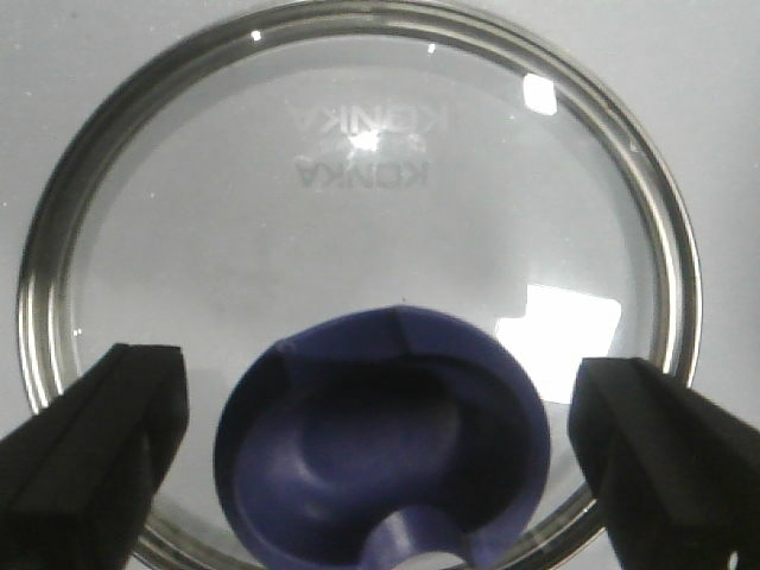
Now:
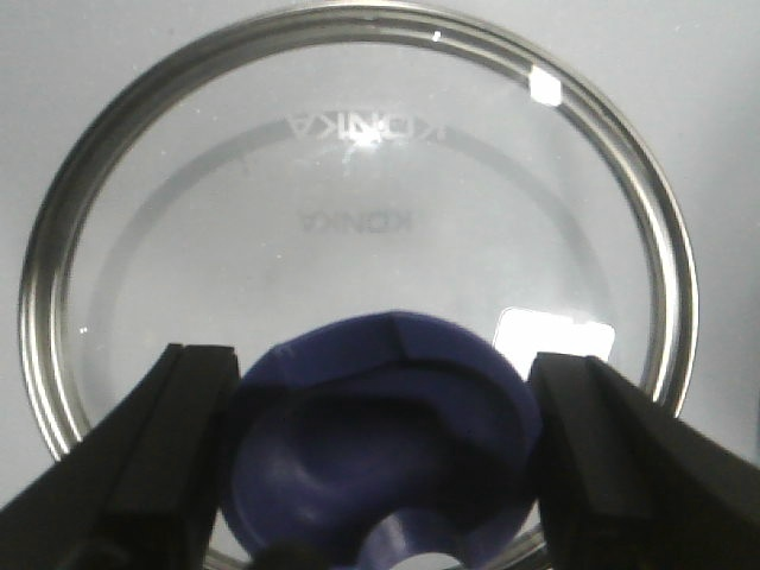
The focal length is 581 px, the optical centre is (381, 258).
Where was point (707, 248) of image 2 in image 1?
out of view
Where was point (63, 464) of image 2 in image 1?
on the gripper
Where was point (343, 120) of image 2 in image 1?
moved
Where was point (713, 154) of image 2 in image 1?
out of view
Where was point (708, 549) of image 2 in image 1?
on the gripper
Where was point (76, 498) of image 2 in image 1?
on the gripper
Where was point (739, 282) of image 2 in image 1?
out of view
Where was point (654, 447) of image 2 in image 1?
on the gripper
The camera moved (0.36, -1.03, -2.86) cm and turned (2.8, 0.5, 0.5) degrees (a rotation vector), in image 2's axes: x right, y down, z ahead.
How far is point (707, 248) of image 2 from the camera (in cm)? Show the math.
Same point in image 1: out of view, so can't triangulate
Depth ≈ 18.9 cm
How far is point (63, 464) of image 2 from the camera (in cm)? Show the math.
Same point in image 1: it moves with the camera, so can't triangulate
Depth ≈ 7.7 cm
